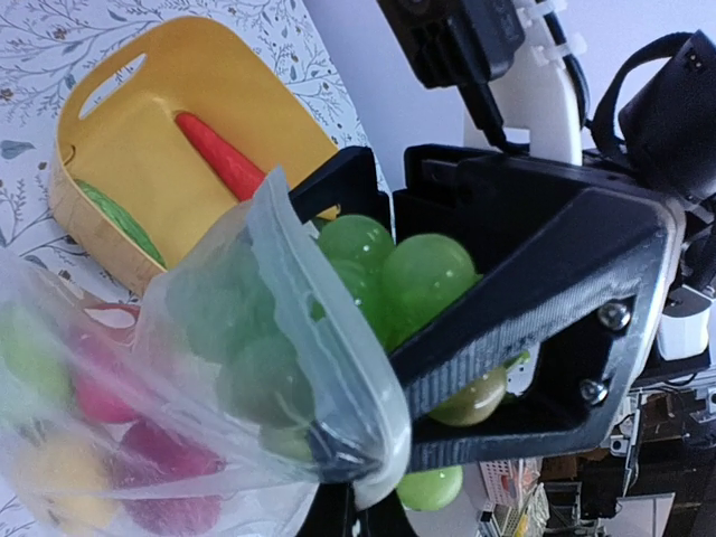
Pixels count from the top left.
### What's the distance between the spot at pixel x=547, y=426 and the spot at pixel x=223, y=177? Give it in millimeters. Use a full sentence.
The direct distance between the spot at pixel x=547, y=426 and the spot at pixel x=223, y=177 works out to 373 mm.

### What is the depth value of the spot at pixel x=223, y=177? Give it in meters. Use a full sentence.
The spot at pixel x=223, y=177 is at a depth of 0.38 m.

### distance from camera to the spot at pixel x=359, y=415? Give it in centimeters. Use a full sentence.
The spot at pixel x=359, y=415 appears at a camera distance of 6 cm.

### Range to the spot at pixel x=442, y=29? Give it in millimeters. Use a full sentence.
The camera sees the spot at pixel x=442, y=29 at a depth of 92 mm.

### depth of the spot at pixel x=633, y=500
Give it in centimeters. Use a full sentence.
From the lens, the spot at pixel x=633, y=500 is about 258 cm away.

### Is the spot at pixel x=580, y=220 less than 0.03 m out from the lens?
nope

